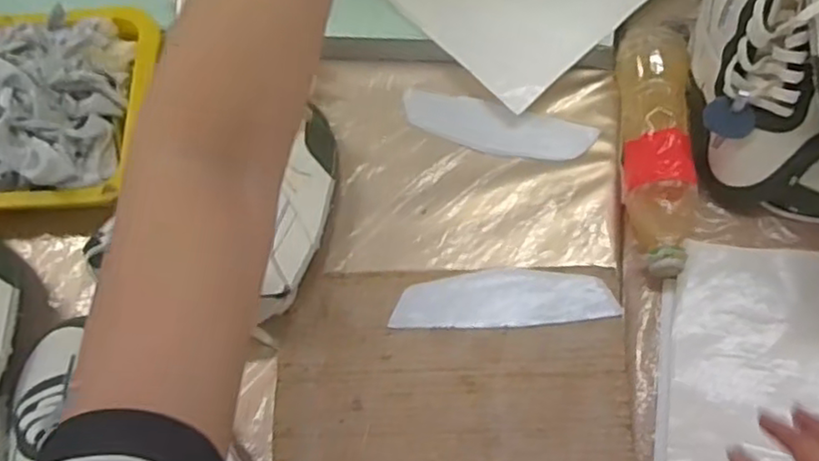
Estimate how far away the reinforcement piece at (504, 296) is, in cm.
55.2
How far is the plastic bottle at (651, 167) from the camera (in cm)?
56.5
